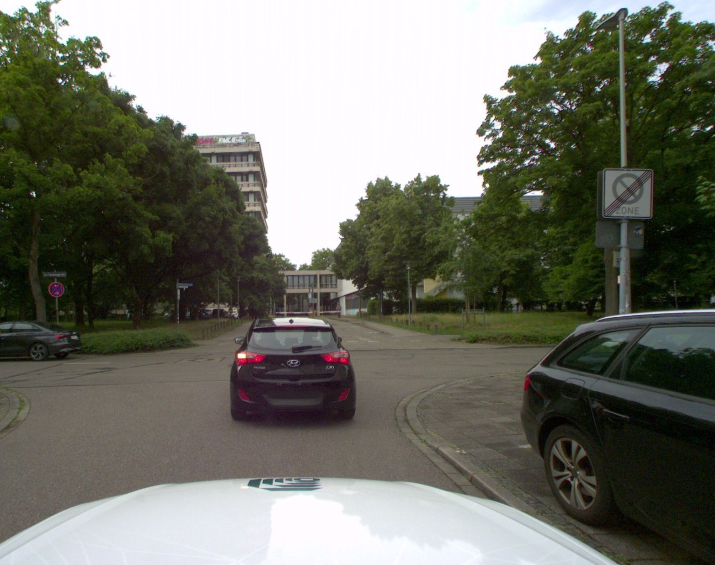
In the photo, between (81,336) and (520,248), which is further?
(520,248)

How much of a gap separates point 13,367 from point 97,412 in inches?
325

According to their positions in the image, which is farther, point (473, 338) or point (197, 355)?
point (473, 338)

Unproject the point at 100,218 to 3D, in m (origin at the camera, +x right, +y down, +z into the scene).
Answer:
(-14.91, -3.76, 23.75)

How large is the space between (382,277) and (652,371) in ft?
134

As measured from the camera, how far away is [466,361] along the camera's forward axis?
13.7 meters

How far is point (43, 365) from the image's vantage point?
40.2 ft

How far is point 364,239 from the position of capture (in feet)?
145

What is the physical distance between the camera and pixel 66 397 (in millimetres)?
7744

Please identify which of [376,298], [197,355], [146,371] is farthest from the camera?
[376,298]

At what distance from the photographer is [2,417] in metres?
6.09

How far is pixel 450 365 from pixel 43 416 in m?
9.83

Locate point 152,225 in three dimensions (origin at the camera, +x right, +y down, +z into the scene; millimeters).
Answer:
(-10510, -2916, 21375)

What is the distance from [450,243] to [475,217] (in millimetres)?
6409

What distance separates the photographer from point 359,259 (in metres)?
43.2

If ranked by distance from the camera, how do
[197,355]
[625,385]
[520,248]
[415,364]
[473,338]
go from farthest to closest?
[520,248] → [473,338] → [197,355] → [415,364] → [625,385]

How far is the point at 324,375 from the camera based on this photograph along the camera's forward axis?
225 inches

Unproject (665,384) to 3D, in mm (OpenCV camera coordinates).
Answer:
(1972, 672, 3298)

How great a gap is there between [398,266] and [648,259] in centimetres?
1605

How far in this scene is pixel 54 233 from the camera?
689 inches

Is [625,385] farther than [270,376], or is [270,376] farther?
[270,376]

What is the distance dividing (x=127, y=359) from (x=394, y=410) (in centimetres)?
1110

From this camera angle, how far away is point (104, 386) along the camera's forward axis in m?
8.78
